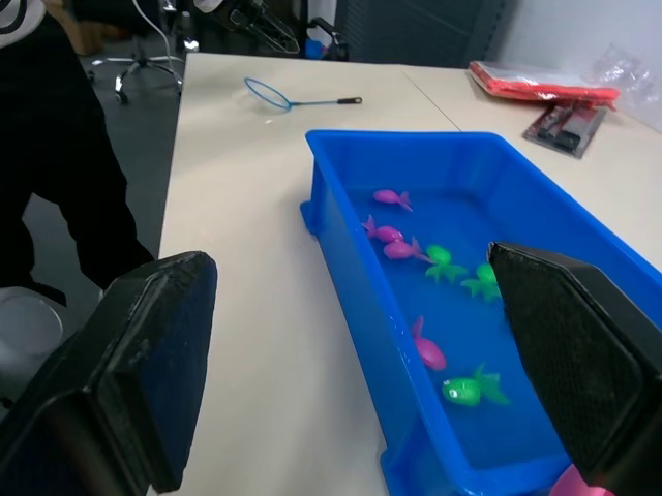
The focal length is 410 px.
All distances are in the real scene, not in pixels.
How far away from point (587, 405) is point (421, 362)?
5.00 inches

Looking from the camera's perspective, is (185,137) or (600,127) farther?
(600,127)

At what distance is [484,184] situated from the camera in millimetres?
400

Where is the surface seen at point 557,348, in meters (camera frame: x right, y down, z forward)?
(0.040, 0.019, 0.071)

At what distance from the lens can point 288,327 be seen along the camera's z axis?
29.0 cm

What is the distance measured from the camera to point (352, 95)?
63.0 centimetres

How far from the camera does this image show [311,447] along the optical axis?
22.7 centimetres

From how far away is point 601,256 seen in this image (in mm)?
295

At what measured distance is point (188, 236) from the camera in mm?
344

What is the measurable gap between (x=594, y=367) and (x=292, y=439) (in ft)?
0.663

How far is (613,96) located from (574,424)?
32.85 inches

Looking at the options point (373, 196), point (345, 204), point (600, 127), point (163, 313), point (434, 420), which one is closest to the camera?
point (163, 313)

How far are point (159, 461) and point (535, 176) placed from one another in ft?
1.222

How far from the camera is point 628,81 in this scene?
75.6 centimetres

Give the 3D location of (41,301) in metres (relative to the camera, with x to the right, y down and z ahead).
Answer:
(-0.264, 0.052, 0.365)

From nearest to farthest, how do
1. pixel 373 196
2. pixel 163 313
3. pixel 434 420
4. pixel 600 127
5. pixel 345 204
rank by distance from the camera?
pixel 163 313 < pixel 434 420 < pixel 345 204 < pixel 373 196 < pixel 600 127

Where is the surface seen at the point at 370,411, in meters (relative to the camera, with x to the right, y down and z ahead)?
(0.024, 0.102, 0.246)

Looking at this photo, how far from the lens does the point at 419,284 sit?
0.318 m

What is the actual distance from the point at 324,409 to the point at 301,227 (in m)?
0.166

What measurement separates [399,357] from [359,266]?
0.250 ft

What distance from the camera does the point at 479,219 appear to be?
40.4 cm

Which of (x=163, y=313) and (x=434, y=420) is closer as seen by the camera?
(x=163, y=313)

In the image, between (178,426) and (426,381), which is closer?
(178,426)
